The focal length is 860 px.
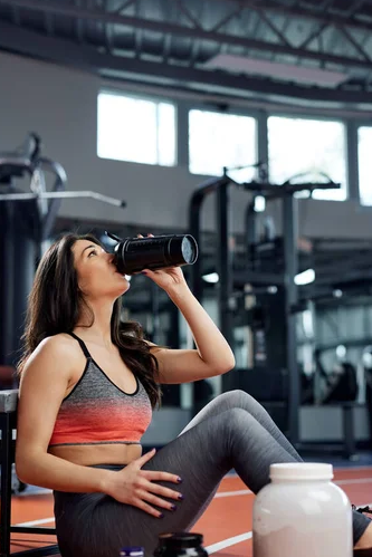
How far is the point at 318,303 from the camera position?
11263 mm

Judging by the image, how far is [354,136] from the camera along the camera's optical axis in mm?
10268

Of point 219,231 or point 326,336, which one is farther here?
point 326,336

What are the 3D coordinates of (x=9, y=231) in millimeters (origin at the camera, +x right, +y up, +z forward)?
(-1438, 382, 7012)

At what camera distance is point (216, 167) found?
9.52 metres

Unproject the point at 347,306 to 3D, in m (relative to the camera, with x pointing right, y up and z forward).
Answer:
(2.17, -0.37, 11.47)

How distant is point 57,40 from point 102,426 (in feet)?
22.1

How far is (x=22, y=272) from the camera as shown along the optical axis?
23.0 feet

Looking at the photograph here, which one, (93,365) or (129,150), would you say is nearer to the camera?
(93,365)

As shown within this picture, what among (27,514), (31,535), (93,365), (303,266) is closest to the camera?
(93,365)

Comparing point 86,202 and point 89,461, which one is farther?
point 86,202

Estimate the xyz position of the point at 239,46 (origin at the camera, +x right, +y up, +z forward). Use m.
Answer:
(0.52, 2.26, 8.35)

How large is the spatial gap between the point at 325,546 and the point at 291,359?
5309 millimetres

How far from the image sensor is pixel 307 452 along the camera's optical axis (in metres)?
7.41

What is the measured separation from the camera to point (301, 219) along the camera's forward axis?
9586mm

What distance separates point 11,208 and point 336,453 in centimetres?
344

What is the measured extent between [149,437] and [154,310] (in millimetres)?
1357

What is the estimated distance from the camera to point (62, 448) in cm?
224

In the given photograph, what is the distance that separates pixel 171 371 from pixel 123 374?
230 mm

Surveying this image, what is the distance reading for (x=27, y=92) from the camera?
27.1 ft

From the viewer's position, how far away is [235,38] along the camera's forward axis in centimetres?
810

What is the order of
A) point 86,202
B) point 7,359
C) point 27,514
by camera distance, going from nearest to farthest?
point 27,514, point 7,359, point 86,202

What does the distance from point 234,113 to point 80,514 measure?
8076mm
